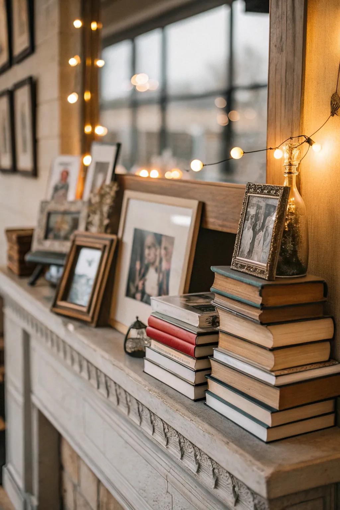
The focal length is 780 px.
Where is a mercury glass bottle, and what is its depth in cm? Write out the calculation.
Position in the image: (294, 221)
Edge pixels: (291, 143), (294, 276)
Size in the image = sqrt((294 - 291)^2 + (276 - 143)^2) = 133 px
True size ≈ 25.5 cm
Depth = focal length * true size / size in the image = 780 * 25.5 / 133 = 149.5 cm
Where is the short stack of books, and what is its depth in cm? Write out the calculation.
Position in the image: (182, 341)
Edge pixels: (181, 392), (184, 295)
Size in the image = sqrt((184 - 181)^2 + (392 - 295)^2) = 97 px
True size ≈ 20.5 cm
Depth = focal length * true size / size in the image = 780 * 20.5 / 97 = 164.8 cm
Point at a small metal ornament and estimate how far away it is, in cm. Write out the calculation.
Position in the image: (136, 339)
Edge pixels: (134, 357), (137, 317)
Size in the image = sqrt((137 - 134)^2 + (357 - 317)^2) = 40 px
True size ≈ 9.6 cm
Depth = focal length * true size / size in the image = 780 * 9.6 / 40 = 187.2 cm
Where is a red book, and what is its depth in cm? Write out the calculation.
Position in the image: (179, 344)
Edge pixels: (146, 331), (211, 355)
Size in the image = sqrt((211 - 146)^2 + (355 - 331)^2) = 69 px
True size ≈ 14.3 cm
Depth = focal length * true size / size in the image = 780 * 14.3 / 69 = 161.7 cm
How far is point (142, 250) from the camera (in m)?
2.016
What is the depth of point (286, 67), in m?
1.563
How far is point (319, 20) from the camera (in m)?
1.500
